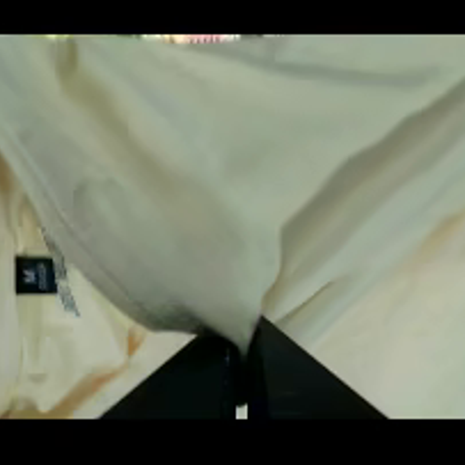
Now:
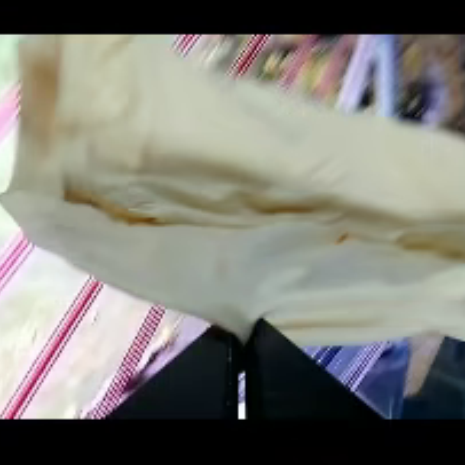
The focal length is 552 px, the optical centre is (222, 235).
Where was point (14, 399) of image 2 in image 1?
out of view
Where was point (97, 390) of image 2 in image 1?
out of view
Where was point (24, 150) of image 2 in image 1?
out of view
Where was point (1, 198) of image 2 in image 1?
out of view
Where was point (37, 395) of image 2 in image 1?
out of view
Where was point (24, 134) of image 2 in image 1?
out of view
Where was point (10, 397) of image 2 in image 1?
out of view
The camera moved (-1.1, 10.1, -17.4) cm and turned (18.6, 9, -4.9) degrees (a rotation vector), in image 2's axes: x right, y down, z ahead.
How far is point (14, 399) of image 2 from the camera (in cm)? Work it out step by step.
In image 1: out of view, so can't triangulate
Depth ≈ 36.4 cm
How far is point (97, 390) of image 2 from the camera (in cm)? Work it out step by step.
In image 1: out of view, so can't triangulate
Depth ≈ 39.1 cm
